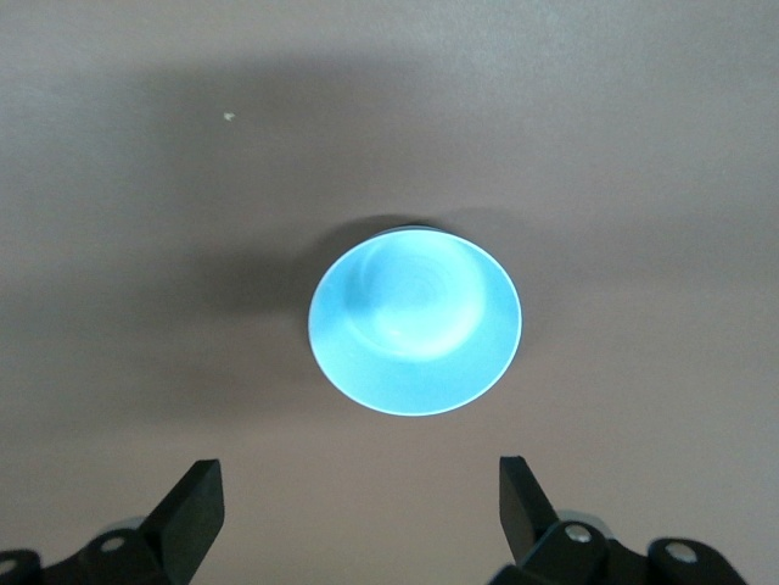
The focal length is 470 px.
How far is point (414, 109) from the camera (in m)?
0.252
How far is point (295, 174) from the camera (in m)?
0.267
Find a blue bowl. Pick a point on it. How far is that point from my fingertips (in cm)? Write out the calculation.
Where the fingertips would meet: at (361, 466), depth ≈ 16.4 cm
Blue bowl: at (415, 317), depth ≈ 30.5 cm
Forward = object depth - fingertip depth = 30.5 - 16.4 = 14.1 cm
Right of the fingertips ≈ 2.6 cm
Down from the fingertips ≈ -4.5 cm
Distance = sqrt(forward^2 + right^2 + down^2) = sqrt(14.1^2 + 2.6^2 + (-4.5)^2) = 15.0 cm
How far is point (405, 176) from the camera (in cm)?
26.8
